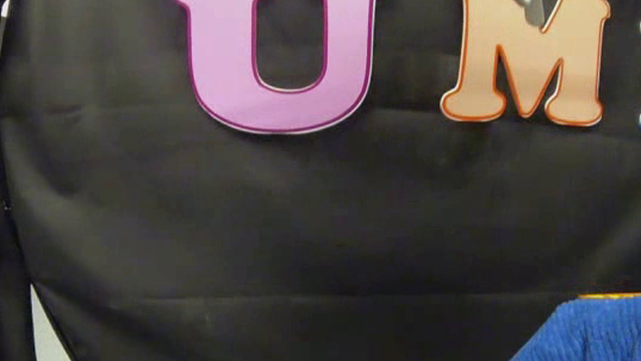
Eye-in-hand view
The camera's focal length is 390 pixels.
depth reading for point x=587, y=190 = 55 cm
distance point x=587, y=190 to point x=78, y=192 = 85 cm
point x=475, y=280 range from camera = 59 cm
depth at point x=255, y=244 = 55 cm
